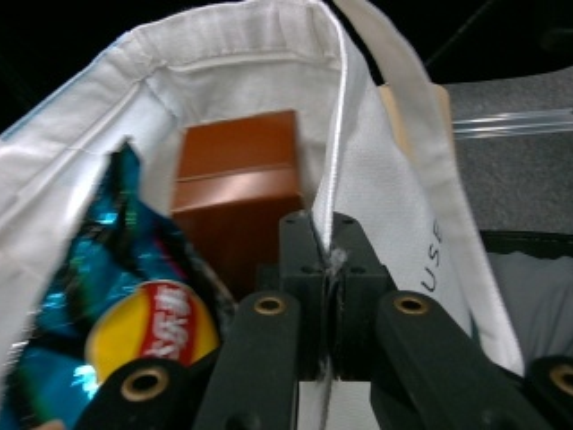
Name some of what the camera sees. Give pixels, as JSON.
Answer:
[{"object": "tote bag", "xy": [407, 223]}, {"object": "snack packet", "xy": [147, 314]}]

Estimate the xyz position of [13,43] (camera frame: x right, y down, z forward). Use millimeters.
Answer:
(-782, -490, 1102)

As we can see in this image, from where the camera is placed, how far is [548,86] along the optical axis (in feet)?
4.099

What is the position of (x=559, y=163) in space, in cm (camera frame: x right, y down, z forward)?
(77.4, -14.5, 109.7)

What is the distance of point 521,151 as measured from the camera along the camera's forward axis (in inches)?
45.21

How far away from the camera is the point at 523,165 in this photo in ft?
3.669

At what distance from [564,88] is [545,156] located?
29.0 centimetres

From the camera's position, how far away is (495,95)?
127.8 cm

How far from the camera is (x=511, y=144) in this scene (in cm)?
117.0

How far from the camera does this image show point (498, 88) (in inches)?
50.87

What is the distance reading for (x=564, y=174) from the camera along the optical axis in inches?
42.30

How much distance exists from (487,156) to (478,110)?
0.191 metres

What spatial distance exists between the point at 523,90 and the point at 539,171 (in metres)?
0.333

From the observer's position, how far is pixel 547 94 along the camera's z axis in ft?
4.045
